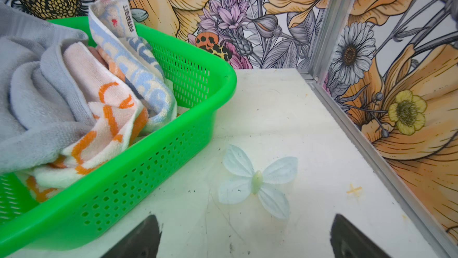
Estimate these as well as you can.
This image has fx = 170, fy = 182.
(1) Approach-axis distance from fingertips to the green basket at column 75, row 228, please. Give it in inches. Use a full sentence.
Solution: Counting only the direction the gripper points, the green basket is ahead of the jaw tips by 1.0 inches.
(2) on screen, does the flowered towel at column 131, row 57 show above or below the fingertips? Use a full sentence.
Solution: In the picture, the flowered towel at column 131, row 57 is above the fingertips.
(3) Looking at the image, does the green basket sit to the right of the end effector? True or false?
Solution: False.
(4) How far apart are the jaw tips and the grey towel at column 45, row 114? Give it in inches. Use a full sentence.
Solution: The distance from the fingertips to the grey towel at column 45, row 114 is 7.8 inches.
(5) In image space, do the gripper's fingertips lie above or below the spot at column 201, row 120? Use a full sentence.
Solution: In the photo, the gripper's fingertips are below the spot at column 201, row 120.
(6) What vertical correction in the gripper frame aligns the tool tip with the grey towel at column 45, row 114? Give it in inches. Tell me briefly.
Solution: It's 1.0 inches up.
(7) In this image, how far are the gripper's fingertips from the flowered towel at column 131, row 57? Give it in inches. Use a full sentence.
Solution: Measured at the fingertips, my distance to the flowered towel at column 131, row 57 is 9.6 inches.
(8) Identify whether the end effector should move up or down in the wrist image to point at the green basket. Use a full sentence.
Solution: The gripper, to aim squarely at the green basket, must move in the image down.
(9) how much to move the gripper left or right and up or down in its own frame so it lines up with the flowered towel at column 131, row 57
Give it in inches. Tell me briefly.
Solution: Shift 5.9 inches left and 2.3 inches up.
